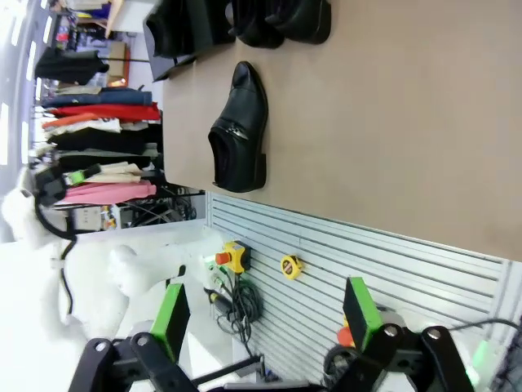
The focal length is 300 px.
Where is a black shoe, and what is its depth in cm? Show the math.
Position in the image: (236, 132)
Opposite edges: (213, 125), (265, 127)
Apparent size = √((265 - 213)² + (127 - 125)²) = 52 px
Real size ≈ 10.2 cm
Distance from the camera = focal length · real size / apparent size = 300 · 10.2 / 52 = 58.8 cm
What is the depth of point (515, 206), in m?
0.24
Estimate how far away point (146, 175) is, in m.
1.94
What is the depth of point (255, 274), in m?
0.92
